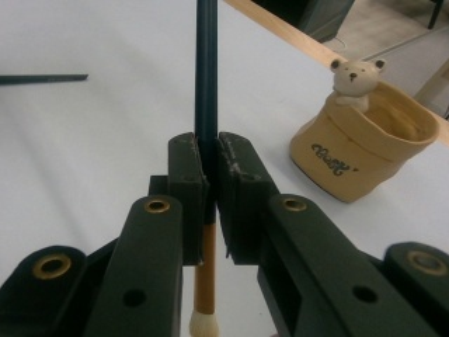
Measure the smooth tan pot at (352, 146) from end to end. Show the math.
True size ≈ 9.8 cm
Edge pixels: (313, 180), (407, 95)
Apparent size = √((407 − 313)² + (180 − 95)²) = 127 px
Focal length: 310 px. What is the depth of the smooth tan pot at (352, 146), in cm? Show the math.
Distance from the camera = focal length × true size ÷ apparent size = 310 × 9.8 ÷ 127 = 23.9 cm
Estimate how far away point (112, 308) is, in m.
0.047
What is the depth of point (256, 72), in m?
0.372
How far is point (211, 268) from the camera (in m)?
0.100
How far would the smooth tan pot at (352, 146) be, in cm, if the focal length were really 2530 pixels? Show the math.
Distance from the camera = focal length × true size ÷ apparent size = 2530 × 9.8 ÷ 127 = 195.2 cm
